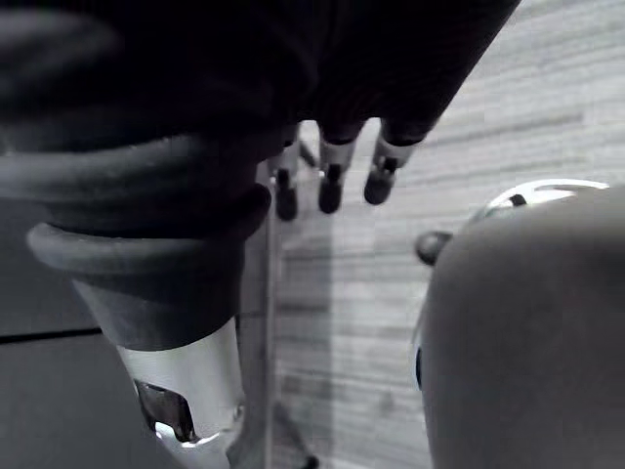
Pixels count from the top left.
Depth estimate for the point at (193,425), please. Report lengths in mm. Approximately 77 millimeters.
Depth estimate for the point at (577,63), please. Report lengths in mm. Approximately 466 millimeters.
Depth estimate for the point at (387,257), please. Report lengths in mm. Approximately 583 millimeters.
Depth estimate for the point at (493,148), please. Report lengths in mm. Approximately 510 millimeters.
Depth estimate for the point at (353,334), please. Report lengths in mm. Approximately 606 millimeters.
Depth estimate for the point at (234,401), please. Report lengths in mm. Approximately 86 millimeters.
